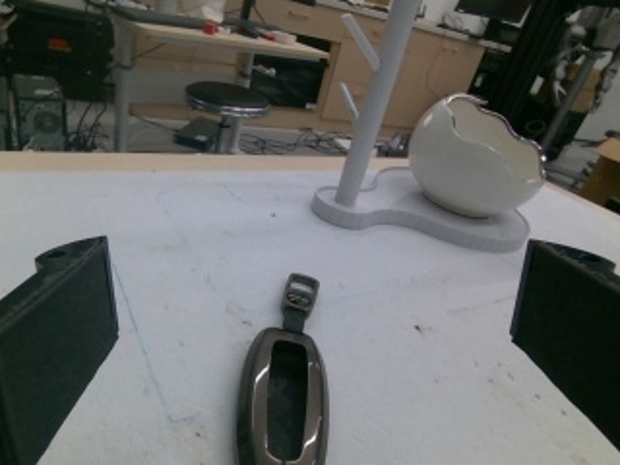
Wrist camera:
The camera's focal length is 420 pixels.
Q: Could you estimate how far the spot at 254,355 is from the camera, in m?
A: 0.204
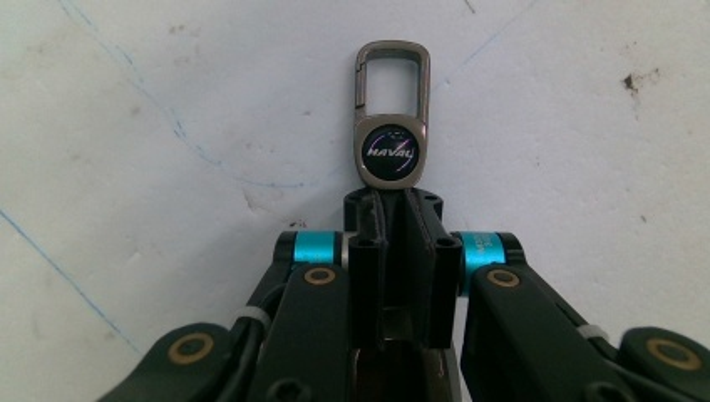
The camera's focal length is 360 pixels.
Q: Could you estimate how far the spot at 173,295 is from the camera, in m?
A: 0.108
